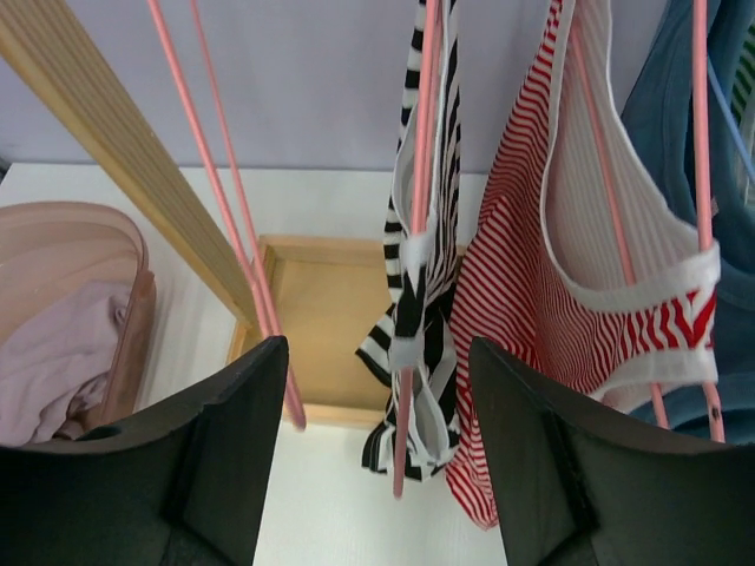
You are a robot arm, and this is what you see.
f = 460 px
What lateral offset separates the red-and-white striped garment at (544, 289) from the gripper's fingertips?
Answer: Right by 14 cm
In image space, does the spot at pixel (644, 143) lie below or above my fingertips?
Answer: Above
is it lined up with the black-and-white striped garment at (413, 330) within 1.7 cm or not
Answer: No
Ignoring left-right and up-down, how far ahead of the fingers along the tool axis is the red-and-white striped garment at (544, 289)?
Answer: ~17 cm
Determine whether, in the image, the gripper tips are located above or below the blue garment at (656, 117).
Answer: Below
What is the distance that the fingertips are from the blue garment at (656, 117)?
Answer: ~30 cm
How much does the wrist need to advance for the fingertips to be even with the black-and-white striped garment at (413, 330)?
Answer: ~3 cm
